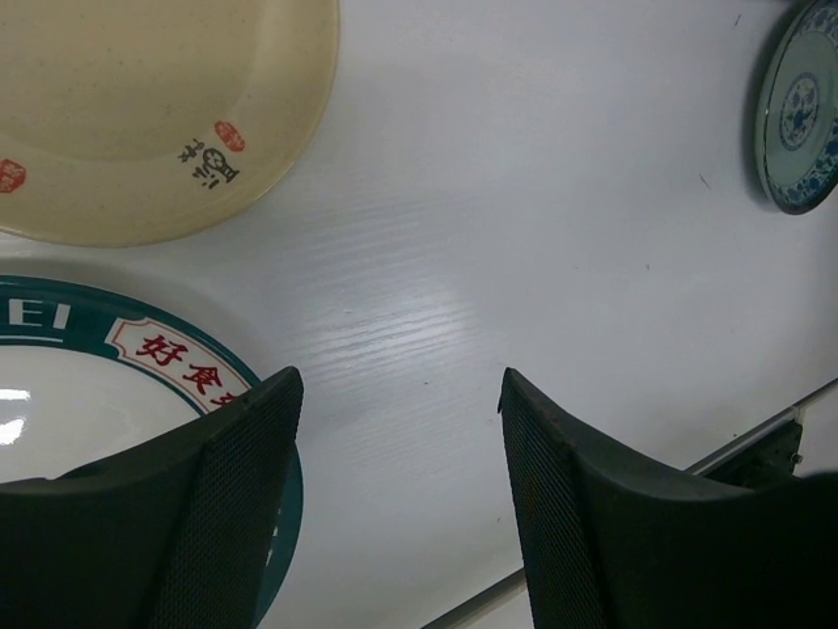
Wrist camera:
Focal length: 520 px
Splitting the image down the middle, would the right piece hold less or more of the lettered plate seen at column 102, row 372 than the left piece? less
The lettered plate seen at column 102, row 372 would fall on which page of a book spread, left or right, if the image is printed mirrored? right
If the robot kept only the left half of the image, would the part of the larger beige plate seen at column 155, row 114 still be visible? yes
